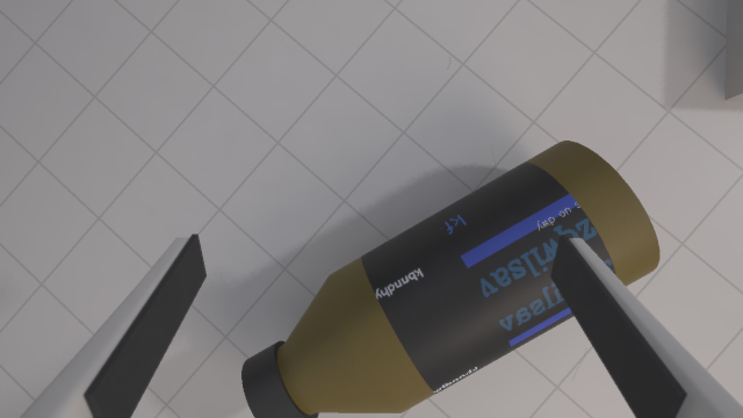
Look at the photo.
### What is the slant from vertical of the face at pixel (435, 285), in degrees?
73 deg.

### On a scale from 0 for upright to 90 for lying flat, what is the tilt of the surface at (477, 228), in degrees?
52 deg.

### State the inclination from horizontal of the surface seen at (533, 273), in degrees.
5 deg.

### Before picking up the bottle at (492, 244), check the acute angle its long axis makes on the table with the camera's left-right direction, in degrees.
30 deg.

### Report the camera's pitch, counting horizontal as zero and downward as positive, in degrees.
85 deg.

